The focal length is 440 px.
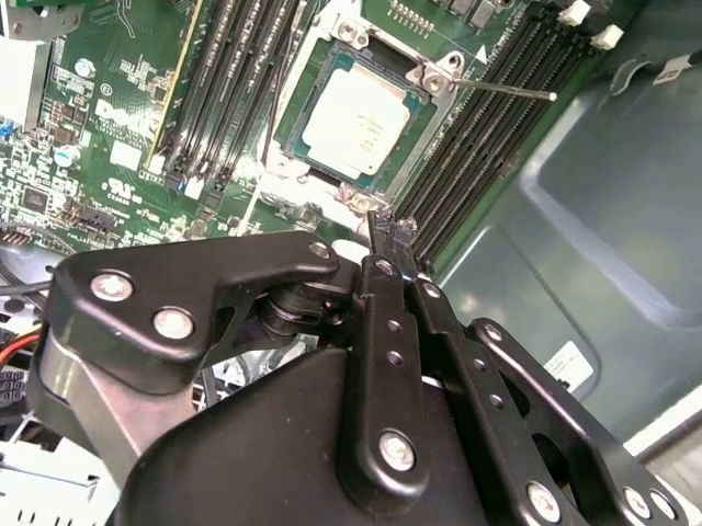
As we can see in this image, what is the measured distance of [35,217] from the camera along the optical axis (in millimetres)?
232

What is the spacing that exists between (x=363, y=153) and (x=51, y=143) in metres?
0.154

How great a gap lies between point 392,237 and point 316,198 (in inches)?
3.12

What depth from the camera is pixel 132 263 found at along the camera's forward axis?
79mm

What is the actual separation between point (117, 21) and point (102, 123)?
0.047m

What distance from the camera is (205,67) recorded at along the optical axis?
0.194 m

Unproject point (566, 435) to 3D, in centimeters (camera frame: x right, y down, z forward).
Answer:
(5.0, 4.1, 10.0)

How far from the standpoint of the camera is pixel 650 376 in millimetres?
131

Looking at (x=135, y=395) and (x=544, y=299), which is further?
(x=544, y=299)

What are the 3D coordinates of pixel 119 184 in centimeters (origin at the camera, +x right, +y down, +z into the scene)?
(-12.0, -3.9, 22.5)

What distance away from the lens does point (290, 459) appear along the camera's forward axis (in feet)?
0.204

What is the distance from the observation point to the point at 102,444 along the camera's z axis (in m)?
0.066

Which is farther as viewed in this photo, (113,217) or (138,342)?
(113,217)

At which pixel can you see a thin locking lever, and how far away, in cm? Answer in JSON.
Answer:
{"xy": [499, 89], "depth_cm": 16.8}

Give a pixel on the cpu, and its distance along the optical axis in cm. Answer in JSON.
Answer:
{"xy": [361, 123], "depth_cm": 20.8}

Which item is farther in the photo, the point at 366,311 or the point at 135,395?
the point at 366,311

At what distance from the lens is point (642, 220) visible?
16.0 cm

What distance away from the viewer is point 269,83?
0.663 feet

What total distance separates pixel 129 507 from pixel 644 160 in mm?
198
